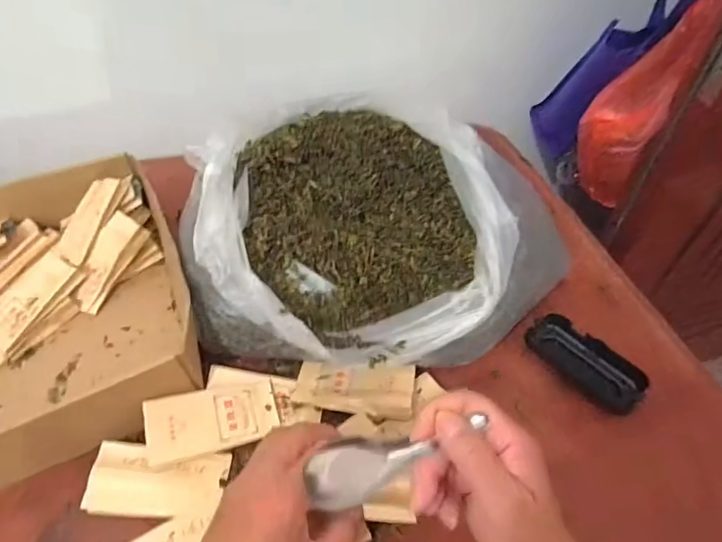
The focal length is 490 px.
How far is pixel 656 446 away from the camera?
1.405ft

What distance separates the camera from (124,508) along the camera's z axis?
1.267 ft

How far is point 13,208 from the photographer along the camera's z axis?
0.562 m

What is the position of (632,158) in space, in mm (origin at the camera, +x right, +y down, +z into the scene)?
(357, -149, 651)

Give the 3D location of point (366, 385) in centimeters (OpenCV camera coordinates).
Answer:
(0.5, 10.4, 44.5)

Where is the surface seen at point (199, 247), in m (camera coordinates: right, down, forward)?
(-0.137, -0.020, 0.407)

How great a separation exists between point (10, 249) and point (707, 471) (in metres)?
0.734

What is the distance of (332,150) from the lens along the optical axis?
1.758ft

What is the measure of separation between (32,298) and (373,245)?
14.45 inches

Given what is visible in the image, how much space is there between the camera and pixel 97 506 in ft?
1.268

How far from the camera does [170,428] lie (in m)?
0.405

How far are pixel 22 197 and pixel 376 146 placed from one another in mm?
418

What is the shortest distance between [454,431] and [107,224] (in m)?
0.449

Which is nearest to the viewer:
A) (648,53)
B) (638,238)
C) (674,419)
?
(674,419)

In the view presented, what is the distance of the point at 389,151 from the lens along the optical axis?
0.530 metres

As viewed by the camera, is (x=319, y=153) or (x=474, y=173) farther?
(x=319, y=153)

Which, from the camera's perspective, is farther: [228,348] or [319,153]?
[319,153]

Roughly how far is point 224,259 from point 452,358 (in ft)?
0.715

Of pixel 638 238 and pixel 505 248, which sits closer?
pixel 505 248

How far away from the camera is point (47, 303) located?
504 millimetres

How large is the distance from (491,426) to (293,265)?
0.235 meters

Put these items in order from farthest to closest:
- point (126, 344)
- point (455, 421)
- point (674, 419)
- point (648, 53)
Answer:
point (648, 53) > point (126, 344) > point (674, 419) > point (455, 421)

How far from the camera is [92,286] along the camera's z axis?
0.522 meters
